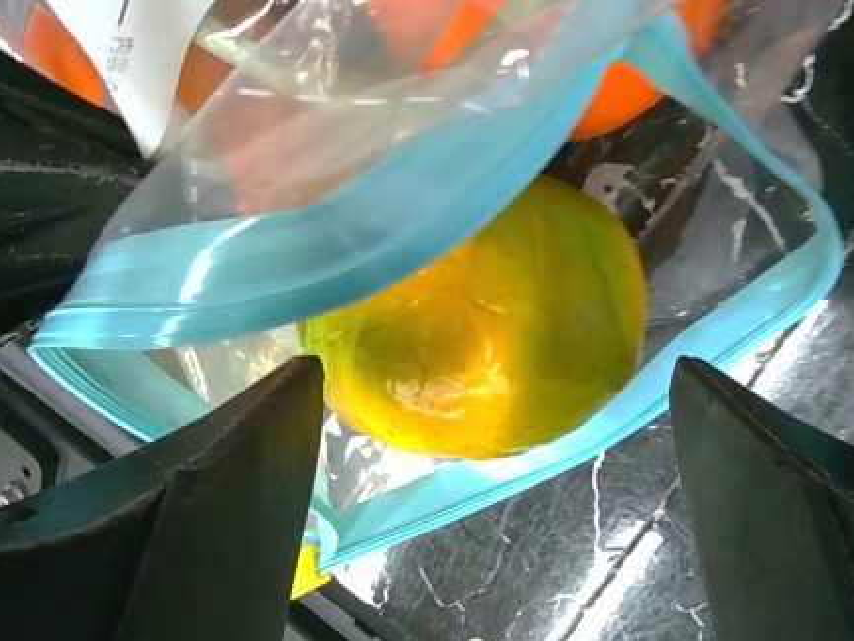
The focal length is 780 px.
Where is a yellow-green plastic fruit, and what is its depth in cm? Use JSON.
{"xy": [486, 356], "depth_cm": 15.6}
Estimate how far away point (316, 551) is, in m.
0.19
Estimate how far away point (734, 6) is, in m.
0.17
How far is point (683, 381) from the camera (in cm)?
14.0
